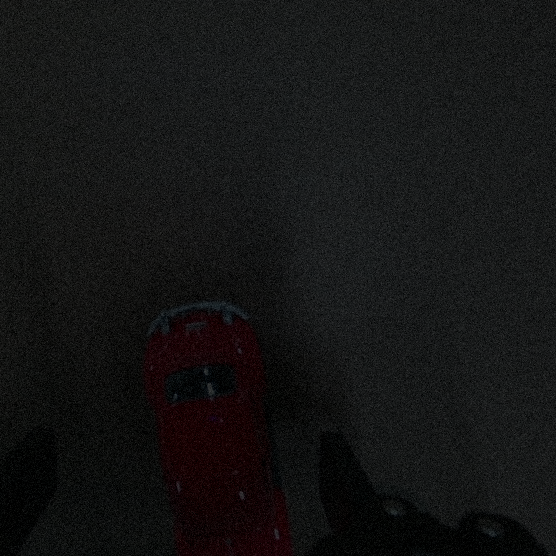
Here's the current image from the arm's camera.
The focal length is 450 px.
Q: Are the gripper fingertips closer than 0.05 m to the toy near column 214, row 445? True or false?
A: true
